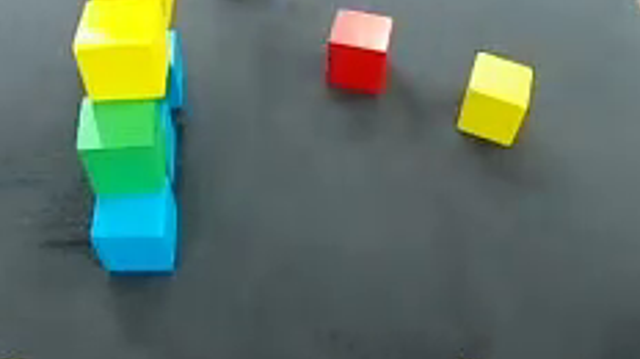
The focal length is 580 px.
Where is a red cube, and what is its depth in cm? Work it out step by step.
Pixel: (360, 37)
Edges: (353, 89), (362, 12)
Size in the image = √((362 - 353)² + (89 - 12)²) = 78 px
True size ≈ 4.2 cm
Depth = focal length · true size / size in the image = 580 · 4.2 / 78 = 31.2 cm
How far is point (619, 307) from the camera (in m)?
0.219
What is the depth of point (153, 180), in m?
0.229
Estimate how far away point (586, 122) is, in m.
0.286
